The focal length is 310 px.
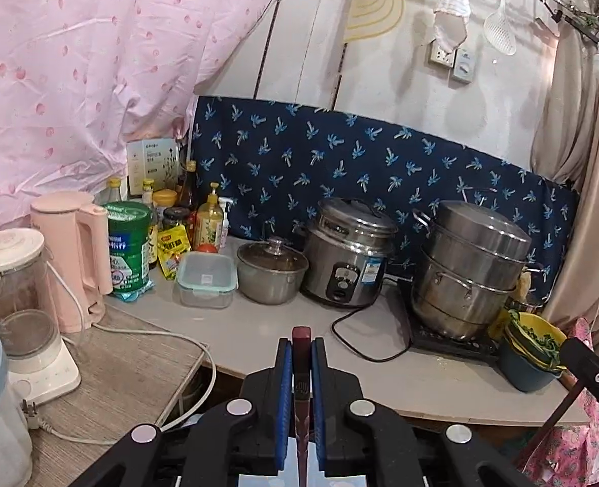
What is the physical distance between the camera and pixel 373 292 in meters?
0.85

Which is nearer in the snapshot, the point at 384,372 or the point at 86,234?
the point at 86,234

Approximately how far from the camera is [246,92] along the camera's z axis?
1058 millimetres

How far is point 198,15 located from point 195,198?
1.939 ft

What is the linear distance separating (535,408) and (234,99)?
1310 mm

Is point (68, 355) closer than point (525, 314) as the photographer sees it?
Yes

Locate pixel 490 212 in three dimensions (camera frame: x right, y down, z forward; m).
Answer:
(0.476, -0.084, 0.672)

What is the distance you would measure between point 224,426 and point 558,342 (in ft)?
3.11

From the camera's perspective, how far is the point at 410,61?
94.3cm

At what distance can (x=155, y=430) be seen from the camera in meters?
0.06

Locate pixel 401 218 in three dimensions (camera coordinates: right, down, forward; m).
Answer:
(0.344, -0.088, 1.016)

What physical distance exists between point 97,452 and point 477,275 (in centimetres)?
81.1

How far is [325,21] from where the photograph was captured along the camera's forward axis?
93.7cm

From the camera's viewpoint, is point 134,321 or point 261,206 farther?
point 261,206

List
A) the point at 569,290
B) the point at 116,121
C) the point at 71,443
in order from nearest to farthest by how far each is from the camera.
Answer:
1. the point at 71,443
2. the point at 116,121
3. the point at 569,290

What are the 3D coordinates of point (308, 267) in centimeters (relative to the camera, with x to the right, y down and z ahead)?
(2.3, 6.1, 81.2)

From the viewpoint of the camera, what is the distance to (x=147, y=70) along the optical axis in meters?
0.69

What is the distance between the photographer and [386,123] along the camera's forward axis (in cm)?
92.1

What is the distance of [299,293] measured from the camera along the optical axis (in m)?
0.89

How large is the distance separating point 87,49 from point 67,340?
58.7 centimetres

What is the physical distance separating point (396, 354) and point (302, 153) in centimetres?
68.3

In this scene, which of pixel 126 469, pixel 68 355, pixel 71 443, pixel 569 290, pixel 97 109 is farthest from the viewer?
pixel 569 290

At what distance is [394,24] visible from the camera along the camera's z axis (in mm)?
675
